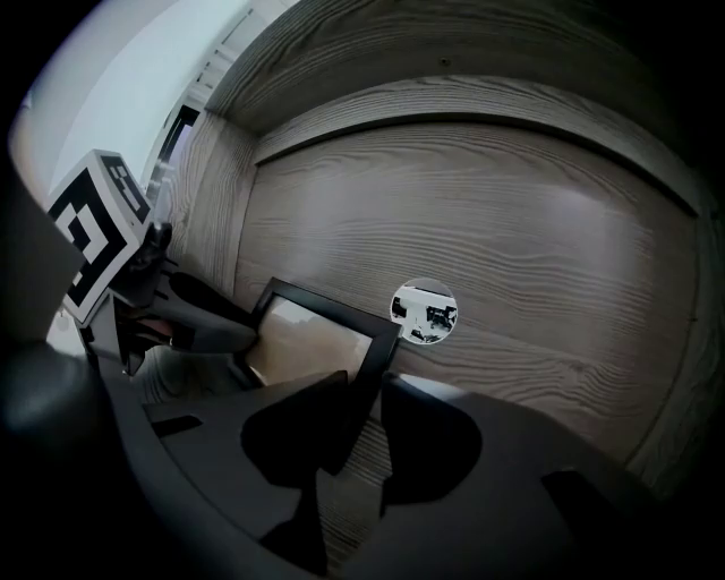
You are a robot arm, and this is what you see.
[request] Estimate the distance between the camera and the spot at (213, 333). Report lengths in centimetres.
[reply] 10.4cm
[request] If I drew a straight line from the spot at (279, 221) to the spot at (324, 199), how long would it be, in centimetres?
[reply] 7.9cm
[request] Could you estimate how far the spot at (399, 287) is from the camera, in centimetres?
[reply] 13.3cm
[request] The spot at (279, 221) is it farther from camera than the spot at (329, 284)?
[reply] yes
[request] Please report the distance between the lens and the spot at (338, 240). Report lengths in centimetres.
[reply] 16.0cm
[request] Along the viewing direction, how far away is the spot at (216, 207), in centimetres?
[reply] 20.5cm
